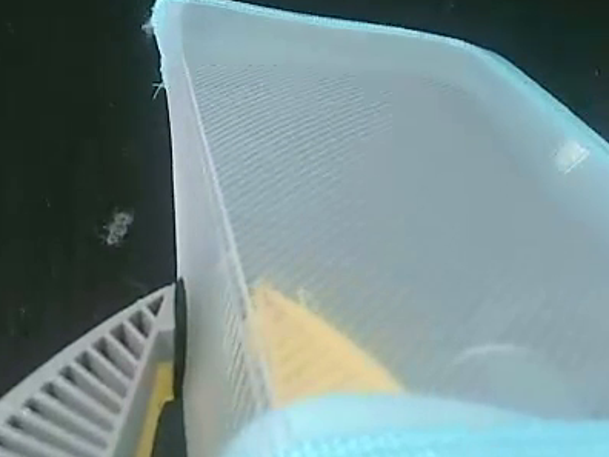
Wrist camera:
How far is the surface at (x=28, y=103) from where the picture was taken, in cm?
26.8
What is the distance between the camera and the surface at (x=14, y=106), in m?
0.268
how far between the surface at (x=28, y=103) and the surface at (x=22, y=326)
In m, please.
0.087
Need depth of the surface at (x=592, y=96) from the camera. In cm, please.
28.4
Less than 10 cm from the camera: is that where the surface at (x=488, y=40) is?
nope
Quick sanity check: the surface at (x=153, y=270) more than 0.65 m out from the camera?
nope
